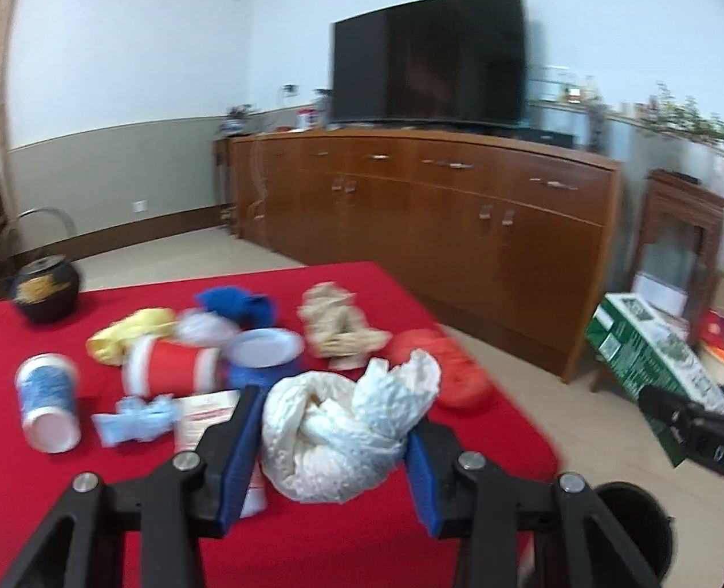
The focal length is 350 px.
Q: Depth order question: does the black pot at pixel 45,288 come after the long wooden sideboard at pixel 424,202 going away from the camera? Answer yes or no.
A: no
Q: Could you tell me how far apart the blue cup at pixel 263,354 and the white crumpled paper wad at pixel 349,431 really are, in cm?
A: About 24 centimetres, straight-line.
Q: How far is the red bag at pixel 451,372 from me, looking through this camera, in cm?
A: I'd estimate 32 centimetres.
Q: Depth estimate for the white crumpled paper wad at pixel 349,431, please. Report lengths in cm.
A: About 9 centimetres.
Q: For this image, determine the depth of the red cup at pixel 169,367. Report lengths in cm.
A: That's 29 centimetres.
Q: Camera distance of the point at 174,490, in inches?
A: 2 inches from the camera.
